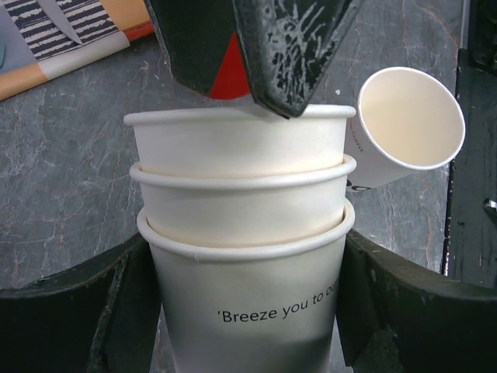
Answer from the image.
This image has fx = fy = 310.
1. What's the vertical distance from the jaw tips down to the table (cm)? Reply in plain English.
I'd estimate 15.1cm.
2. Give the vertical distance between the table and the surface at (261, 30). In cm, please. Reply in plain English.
It's 25.5cm up.
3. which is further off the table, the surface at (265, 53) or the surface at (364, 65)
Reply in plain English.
It's the surface at (265, 53).
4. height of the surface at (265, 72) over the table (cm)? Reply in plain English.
Its height is 24.9cm.
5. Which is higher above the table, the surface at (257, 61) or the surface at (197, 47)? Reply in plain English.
It's the surface at (257, 61).
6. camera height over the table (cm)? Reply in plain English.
The camera is at 29.8cm.
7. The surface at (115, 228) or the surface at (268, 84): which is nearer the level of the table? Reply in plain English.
The surface at (115, 228) is lower.
